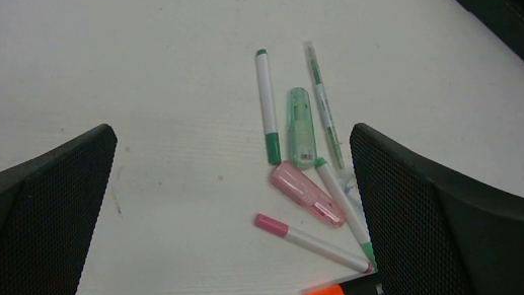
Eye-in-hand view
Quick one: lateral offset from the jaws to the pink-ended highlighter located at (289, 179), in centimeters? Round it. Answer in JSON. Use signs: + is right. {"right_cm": 5}
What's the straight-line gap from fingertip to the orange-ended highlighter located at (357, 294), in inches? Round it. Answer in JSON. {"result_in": 11}
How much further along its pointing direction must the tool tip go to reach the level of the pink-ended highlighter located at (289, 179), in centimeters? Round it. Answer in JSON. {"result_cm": 11}
